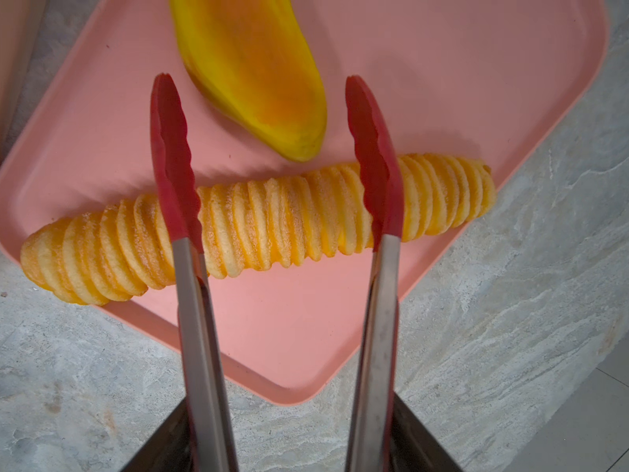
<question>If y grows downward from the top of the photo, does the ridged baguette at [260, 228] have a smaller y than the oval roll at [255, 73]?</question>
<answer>No.</answer>
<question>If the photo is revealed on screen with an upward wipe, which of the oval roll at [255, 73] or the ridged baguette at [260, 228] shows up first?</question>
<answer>The ridged baguette.</answer>
